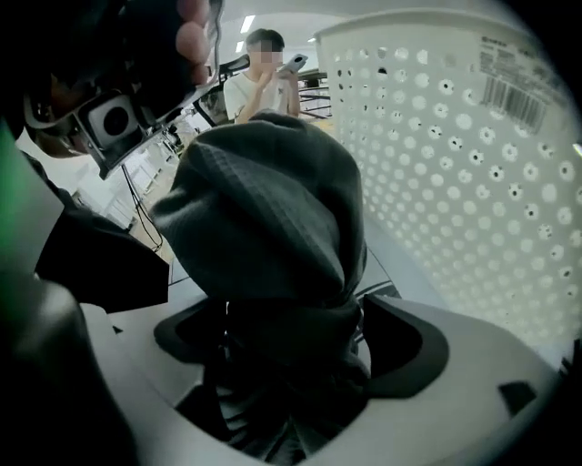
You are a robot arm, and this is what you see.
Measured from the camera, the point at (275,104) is 639 mm away.
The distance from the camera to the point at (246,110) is 571 mm.
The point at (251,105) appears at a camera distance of 557 mm.
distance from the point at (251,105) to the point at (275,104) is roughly 167 mm
